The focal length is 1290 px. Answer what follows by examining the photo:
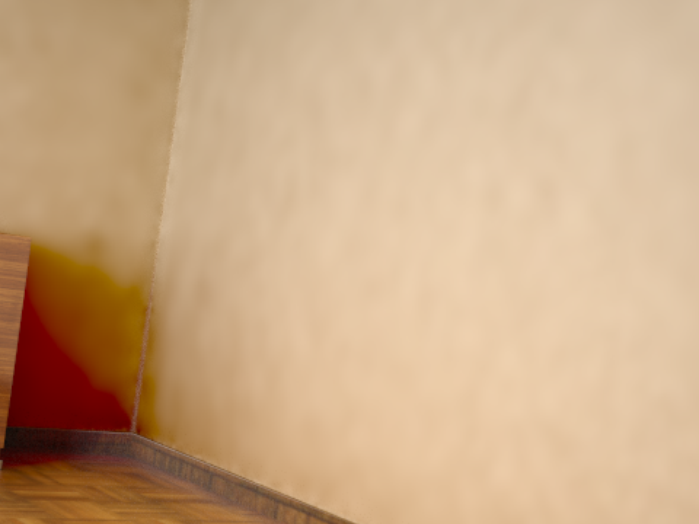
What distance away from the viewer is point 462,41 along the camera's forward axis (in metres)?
4.18

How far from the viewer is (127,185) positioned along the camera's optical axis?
552 cm

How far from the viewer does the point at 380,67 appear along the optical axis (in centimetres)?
450

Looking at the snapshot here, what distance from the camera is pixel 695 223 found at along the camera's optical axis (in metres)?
3.40

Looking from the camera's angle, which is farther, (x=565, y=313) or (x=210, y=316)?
(x=210, y=316)

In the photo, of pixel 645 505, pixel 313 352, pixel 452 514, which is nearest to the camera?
pixel 645 505

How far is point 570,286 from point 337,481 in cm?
120

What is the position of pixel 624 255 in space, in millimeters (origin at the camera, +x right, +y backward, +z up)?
(731, -3571, 19)

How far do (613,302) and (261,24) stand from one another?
7.14 feet

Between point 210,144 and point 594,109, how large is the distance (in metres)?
2.09

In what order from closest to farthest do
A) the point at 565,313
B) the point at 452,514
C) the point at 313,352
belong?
1. the point at 565,313
2. the point at 452,514
3. the point at 313,352

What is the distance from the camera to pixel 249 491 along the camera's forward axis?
15.9 ft

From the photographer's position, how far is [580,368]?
3648mm

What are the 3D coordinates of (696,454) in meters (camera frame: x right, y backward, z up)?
(0.85, -3.32, -0.48)

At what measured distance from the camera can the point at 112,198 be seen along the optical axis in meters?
5.48

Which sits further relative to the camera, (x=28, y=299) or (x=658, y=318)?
(x=28, y=299)

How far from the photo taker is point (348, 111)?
4621mm

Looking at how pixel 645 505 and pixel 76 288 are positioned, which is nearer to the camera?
pixel 645 505

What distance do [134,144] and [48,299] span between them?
770mm

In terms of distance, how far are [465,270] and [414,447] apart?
0.59 meters

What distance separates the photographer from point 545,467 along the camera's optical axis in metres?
3.71

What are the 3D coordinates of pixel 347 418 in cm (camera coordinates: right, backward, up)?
(-1, -444, -53)

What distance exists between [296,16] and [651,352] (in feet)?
7.03
